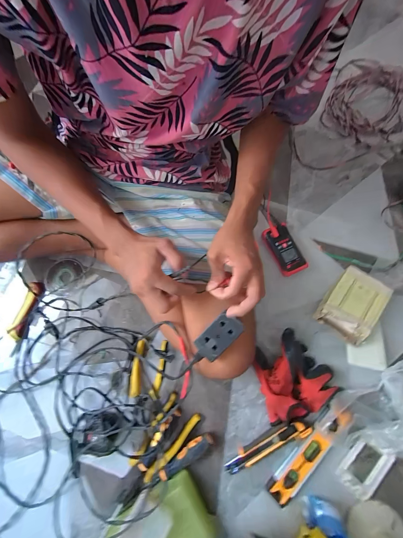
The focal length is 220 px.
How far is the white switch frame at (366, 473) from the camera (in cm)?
41.9
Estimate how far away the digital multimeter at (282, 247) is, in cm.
50.8
